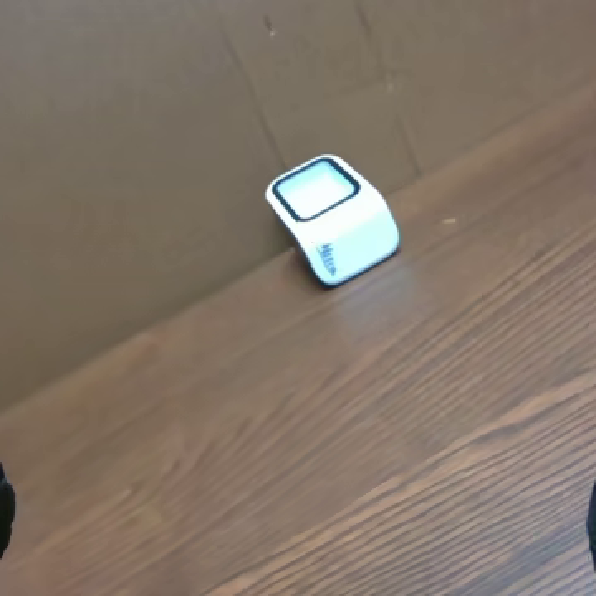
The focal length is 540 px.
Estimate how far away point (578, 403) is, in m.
0.29
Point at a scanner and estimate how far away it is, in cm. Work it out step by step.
Position in the image: (331, 222)
Edge pixels: (295, 240), (377, 189)
Apparent span = √((377 - 295)² + (240 - 189)²) = 97 px
True span ≈ 9.1 cm
Distance from the camera = focal length · true span / apparent span = 540 · 9.1 / 97 = 50.7 cm
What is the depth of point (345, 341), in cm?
43.7
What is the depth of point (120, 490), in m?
0.41
